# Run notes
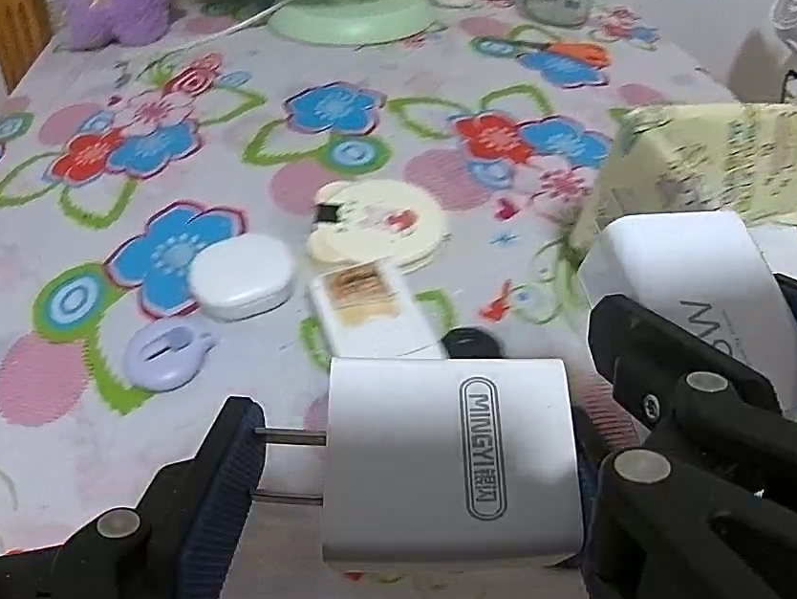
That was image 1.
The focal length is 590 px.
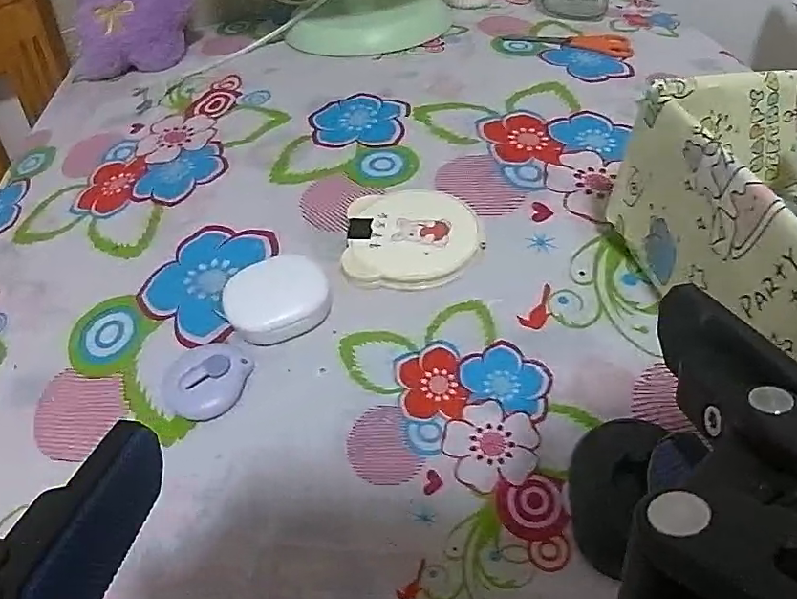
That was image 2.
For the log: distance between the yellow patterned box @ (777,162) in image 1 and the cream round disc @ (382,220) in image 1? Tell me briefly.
approx 0.243 metres

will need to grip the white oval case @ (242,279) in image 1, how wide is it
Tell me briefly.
Around 0.055 metres, I'd say.

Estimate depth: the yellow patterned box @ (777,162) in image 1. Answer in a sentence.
The camera is 0.300 metres from the yellow patterned box @ (777,162) in image 1.

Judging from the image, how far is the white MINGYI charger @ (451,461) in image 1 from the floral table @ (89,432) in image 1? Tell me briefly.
About 0.206 metres, straight-line.

